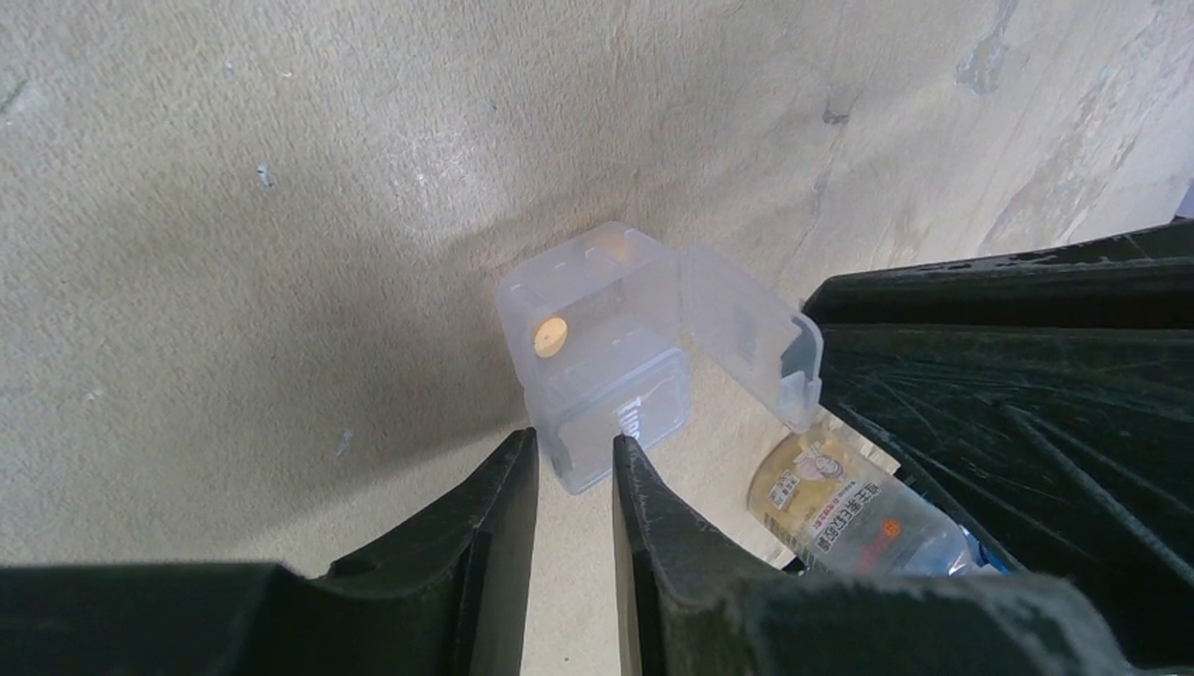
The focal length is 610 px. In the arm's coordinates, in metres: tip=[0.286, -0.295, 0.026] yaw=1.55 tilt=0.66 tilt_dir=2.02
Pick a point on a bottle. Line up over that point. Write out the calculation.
Bottle: at (839, 510)
Going straight down, the gripper lands at: (574, 441)
Gap right in the picture ≈ 0.109 m
Gap up in the picture ≈ -0.077 m
Picture right, in the arm's axes = (cos(yaw), sin(yaw)) = (cos(1.55), sin(1.55)) = (0.021, 1.000)
Picture up, in the arm's axes = (-sin(yaw), cos(yaw)) = (-1.000, 0.021)
Move = gap right · picture right + gap up · picture up = 0.109 · (0.021, 1.000) + (-0.077) · (-1.000, 0.021) = (0.079, 0.107) m
New position = tip + move = (0.286, -0.295) + (0.079, 0.107) = (0.365, -0.188) m
Distance to move = √(0.079² + 0.107²) = 0.133 m
Already lined up (within 0.02 m)? 0.133 ≥ 0.02, so no
